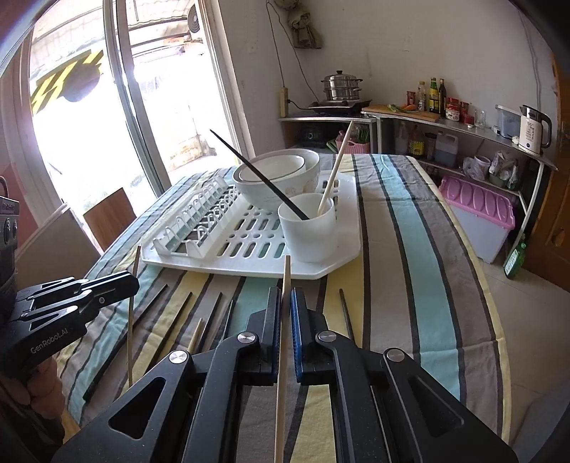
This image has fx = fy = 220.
Q1. Depth estimate for the loose black chopsticks located at (174, 319), please. In mm, please. Leave out the unit.
A1. 243

Q2. Point (317, 357) vs point (139, 121): is the first one nearer the camera?
A2. Yes.

Q3. What depth would a depth sensor at the camera report for point (442, 108) in mm? Leave out the unit.
A3. 941

Q4. What depth would a depth sensor at the camera report for point (455, 290) in mm? Leave out the unit.
A4. 196

Q5. What is the true 3D distance from point (455, 290) to the loose black chopsticks located at (174, 319) in mm? Leave out the unit.
A5. 350

Q6. Distance of point (362, 67) from the lens in mm? Leave out the unit.
A6. 1186

